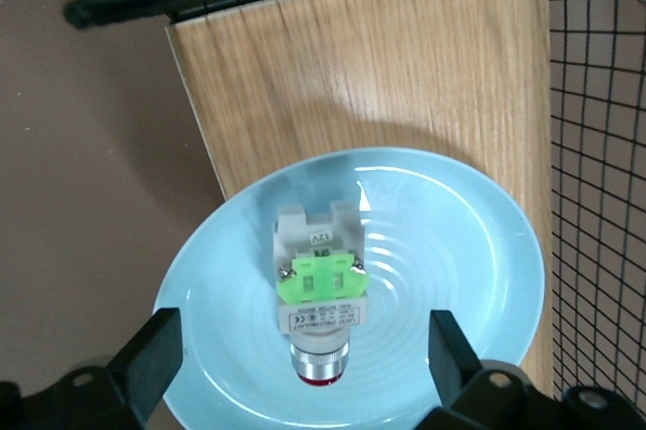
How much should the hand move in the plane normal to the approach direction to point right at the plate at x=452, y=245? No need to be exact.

right 3 in, up 1 in

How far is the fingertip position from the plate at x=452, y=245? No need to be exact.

3 in

